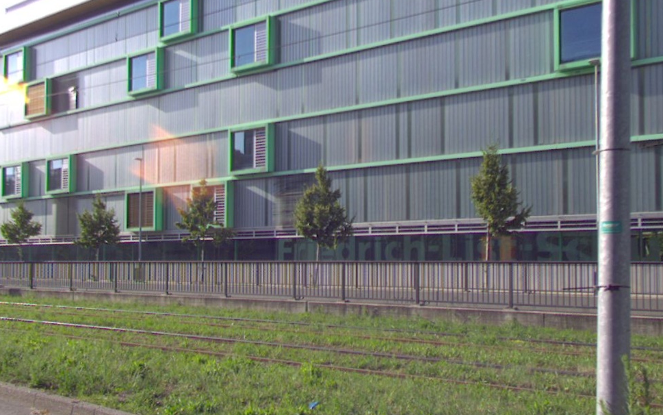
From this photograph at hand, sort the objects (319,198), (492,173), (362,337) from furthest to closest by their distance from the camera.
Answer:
1. (319,198)
2. (492,173)
3. (362,337)

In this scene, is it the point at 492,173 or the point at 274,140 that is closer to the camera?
the point at 492,173

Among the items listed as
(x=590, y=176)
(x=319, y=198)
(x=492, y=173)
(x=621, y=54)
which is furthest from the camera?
(x=319, y=198)

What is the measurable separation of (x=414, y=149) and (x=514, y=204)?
33.3 feet

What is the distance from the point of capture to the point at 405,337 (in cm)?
1209

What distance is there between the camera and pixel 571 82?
36307mm

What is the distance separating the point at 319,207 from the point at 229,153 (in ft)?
44.0

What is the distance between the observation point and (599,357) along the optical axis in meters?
9.51

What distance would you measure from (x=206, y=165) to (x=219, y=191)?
9.17 feet

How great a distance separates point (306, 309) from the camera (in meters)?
17.4

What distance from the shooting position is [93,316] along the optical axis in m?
14.7

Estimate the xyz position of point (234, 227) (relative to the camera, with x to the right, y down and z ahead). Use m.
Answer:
(-6.97, 1.37, 48.32)

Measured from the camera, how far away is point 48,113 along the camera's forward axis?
6162cm

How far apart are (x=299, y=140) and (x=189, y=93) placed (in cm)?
1134

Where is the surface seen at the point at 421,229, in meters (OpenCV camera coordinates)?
(5.14, 1.25, 39.94)

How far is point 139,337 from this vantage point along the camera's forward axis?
11.0 metres

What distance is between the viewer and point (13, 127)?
65.4 meters

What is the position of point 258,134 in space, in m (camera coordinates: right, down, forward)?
(-5.05, -4.86, 46.97)

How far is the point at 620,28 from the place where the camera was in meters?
4.10

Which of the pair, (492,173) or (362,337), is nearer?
(362,337)

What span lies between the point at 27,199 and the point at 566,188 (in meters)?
49.3

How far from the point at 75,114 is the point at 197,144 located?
51.7 feet

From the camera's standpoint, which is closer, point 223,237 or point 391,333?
point 391,333
